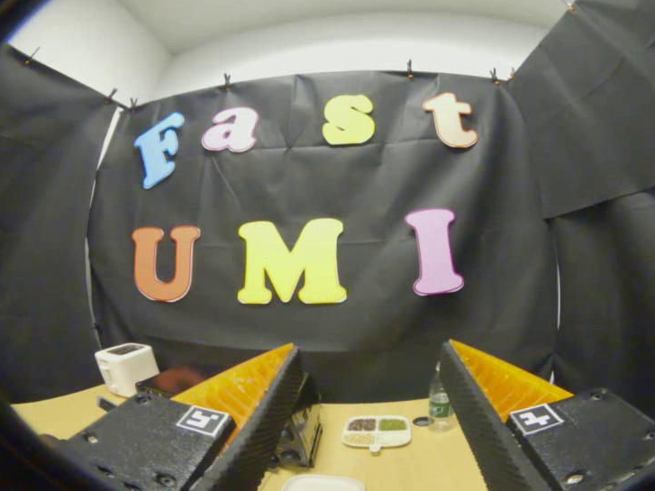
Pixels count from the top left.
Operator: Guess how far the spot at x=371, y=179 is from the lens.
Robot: About 97.5 centimeters from the camera.
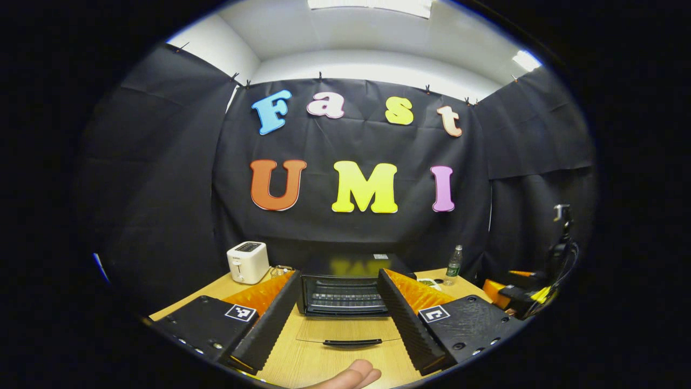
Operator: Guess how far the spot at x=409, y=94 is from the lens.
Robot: About 91.3 centimeters from the camera.
